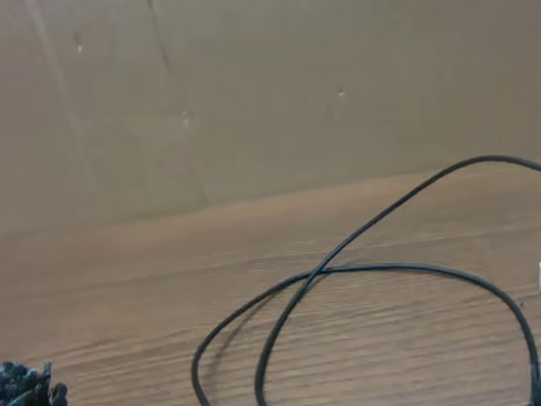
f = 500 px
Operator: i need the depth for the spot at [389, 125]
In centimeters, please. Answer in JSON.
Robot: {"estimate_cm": 59.8}
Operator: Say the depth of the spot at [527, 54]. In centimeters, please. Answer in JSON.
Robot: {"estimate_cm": 54.6}
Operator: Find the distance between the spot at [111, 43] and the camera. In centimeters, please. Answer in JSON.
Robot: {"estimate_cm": 59.4}
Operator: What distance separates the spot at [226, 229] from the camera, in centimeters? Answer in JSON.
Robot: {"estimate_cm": 58.9}
